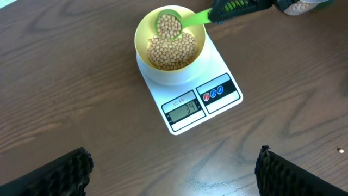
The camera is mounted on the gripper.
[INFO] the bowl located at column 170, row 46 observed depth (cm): 31.8
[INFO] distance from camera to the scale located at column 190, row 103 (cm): 32.9
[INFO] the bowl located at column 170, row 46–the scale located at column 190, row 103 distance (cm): 11.0
